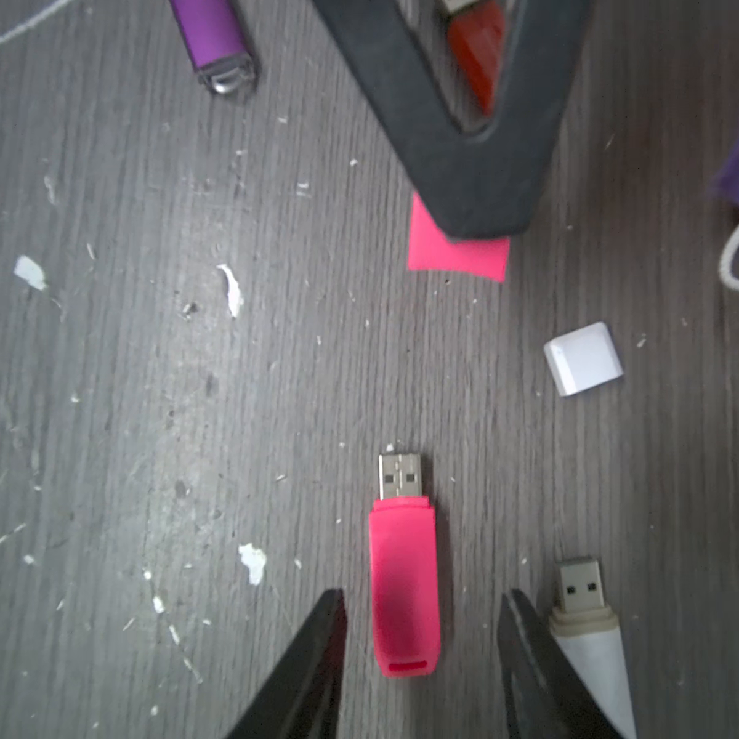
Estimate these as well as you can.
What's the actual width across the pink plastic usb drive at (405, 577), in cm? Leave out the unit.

1.8

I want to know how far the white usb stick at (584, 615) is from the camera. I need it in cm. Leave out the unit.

11.5

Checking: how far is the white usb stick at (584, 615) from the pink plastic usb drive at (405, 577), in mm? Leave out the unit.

51

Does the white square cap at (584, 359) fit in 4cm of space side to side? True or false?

True.

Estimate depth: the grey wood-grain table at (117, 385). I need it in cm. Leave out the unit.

12.3

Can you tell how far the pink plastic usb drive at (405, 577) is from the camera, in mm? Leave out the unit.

110

